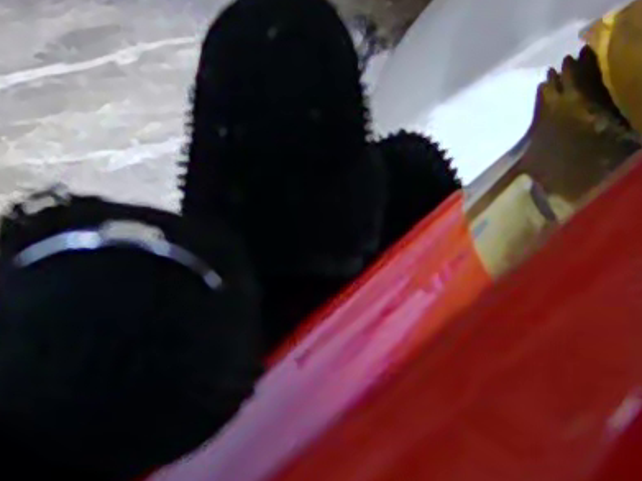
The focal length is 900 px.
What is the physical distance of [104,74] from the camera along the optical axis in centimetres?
20.0

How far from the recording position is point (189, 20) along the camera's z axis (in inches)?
7.27

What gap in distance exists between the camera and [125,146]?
0.249m

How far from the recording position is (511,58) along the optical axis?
0.145 m

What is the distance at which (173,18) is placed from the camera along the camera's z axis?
18.1cm

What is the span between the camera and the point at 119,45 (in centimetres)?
18.6
